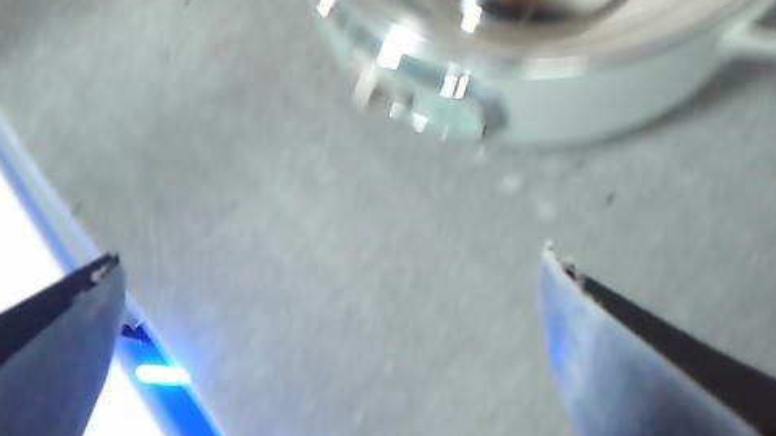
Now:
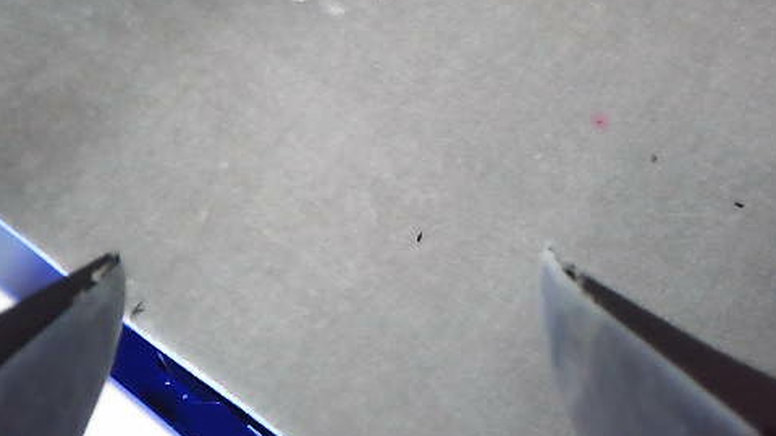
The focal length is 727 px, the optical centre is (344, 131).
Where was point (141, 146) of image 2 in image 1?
[312, 323]
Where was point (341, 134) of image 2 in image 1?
[523, 369]
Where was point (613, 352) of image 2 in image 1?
on the gripper
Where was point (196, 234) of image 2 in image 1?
out of view
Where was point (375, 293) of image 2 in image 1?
out of view
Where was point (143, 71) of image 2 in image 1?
[327, 238]
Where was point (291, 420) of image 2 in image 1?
out of view
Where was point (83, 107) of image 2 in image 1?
[264, 265]
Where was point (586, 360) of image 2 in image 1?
on the gripper
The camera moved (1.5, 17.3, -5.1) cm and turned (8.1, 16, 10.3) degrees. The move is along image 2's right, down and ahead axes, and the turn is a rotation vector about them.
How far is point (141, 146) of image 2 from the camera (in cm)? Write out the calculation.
Same point in image 1: (312, 323)
Lens distortion: small
Corrected for the turn = (312, 323) rotated by (-8.1, -16, -10.3) degrees = (144, 473)
Parallax in y = 473 − 146 = 327 px
Pixels from centre = 473 − 131 = 342 px
Depth = (focal length × move down − pixels from centre × move ahead) ÷ parallax = (727 × 17.3 − 342 × (-5.1)) ÷ 327 = (12577.1 − (-1744.2)) ÷ 327 = 14321.3 ÷ 327 = 43.8 cm
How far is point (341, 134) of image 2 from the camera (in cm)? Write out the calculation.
Same point in image 1: (523, 369)
Lens distortion: small
Corrected for the turn = (523, 369) rotated by (-8.1, -16, -10.3) degrees = (371, 458)
Parallax in y = 458 − 134 = 324 px
Pixels from centre = 458 − 131 = 327 px
Depth = (focal length × move down − pixels from centre × move ahead) ÷ parallax = (727 × 17.3 − 327 × (-5.1)) ÷ 324 = (12577.1 − (-1667.7)) ÷ 324 = 14244.8 ÷ 324 = 44.0 cm
